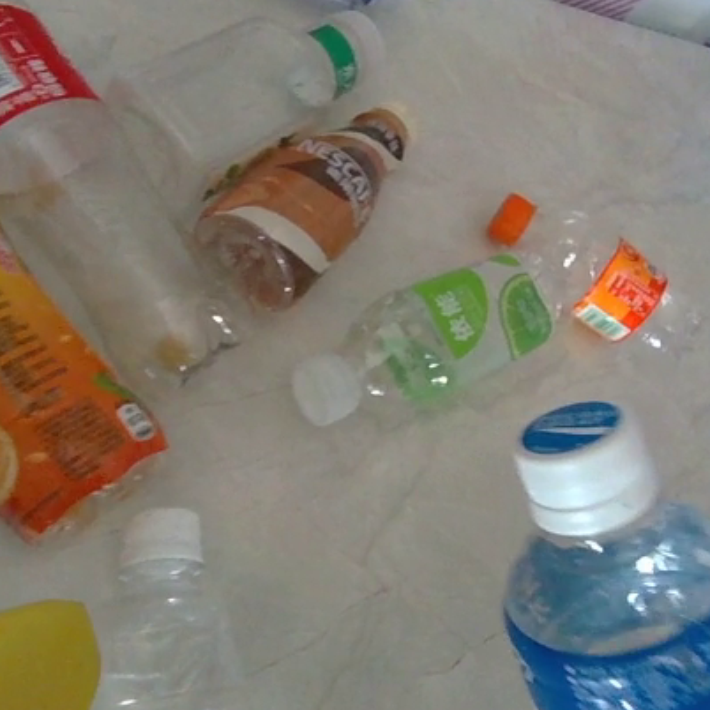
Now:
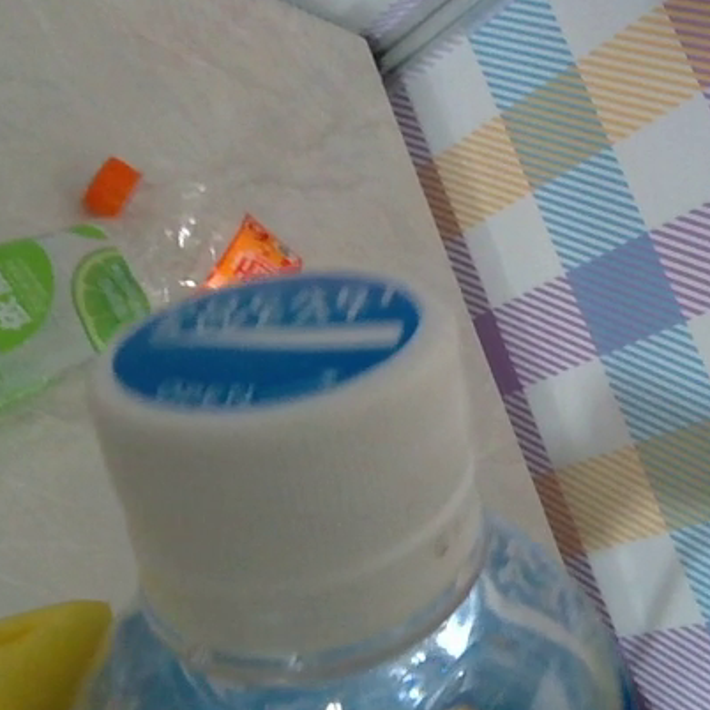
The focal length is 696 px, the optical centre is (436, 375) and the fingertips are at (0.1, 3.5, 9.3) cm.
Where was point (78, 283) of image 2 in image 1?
[503, 303]
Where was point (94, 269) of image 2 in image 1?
[513, 291]
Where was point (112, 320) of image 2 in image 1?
[525, 333]
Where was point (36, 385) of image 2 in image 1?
[468, 383]
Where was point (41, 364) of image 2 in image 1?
[478, 367]
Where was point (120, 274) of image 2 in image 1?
[531, 295]
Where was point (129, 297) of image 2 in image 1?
[537, 314]
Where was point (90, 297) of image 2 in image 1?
[511, 315]
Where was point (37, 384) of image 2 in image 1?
[470, 381]
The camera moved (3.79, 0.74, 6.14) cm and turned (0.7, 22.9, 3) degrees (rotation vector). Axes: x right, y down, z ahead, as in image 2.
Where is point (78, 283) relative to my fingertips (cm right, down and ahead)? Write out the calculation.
Same point in image 1: (503, 303)
Lens distortion: small
With the camera's turn undone = (503, 303) rotated by (-0.7, -22.9, -3) degrees = (214, 313)
Disparity in x = 214 - 78 = 136 px
Pixels from centre = 214 - 436 = -222 px
Depth = (focal length × move right - pixels from centre × move ahead) / disparity = (696 × 3.79 - (-222) × 6.14) / 136 = (2637.84 - (-1363.08)) / 136 = 4000.92 / 136 = 29.4 cm
Right of the camera ≈ -15.3 cm
Down from the camera ≈ -3.9 cm
From the fingertips = (right, down, depth) - fingertips = (-15.3, -3.9, 29.4) - (0.1, 3.5, 9.3) = (-15.4, -7.4, 20.1) cm
Is that point where the fingertips would close? no
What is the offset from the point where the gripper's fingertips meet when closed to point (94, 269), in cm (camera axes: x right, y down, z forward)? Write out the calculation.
Same point in image 1: (513, 291)
Lens distortion: small
With the camera's turn undone = (513, 291) rotated by (-0.7, -22.9, -3) degrees = (224, 300)
Disparity in x = 224 - 94 = 130 px
Pixels from centre = 224 - 436 = -212 px
Depth = (focal length × move right - pixels from centre × move ahead) / disparity = (696 × 3.79 - (-212) × 6.14) / 130 = (2637.84 - (-1301.68)) / 130 = 3939.52 / 130 = 30.3 cm
Right of the camera = (x - centre x) × depth / focal length = (94 - 436) × 30.3 / 696 = -14.9 cm
Down from the camera = (y - centre y) × depth / focal length = (269 - 375) × 30.3 / 696 = -4.6 cm
From the fingertips = (right, down, depth) - fingertips = (-14.9, -4.6, 30.3) - (0.1, 3.5, 9.3) = (-15.0, -8.1, 21.0) cm
Is that point where the fingertips would close? no
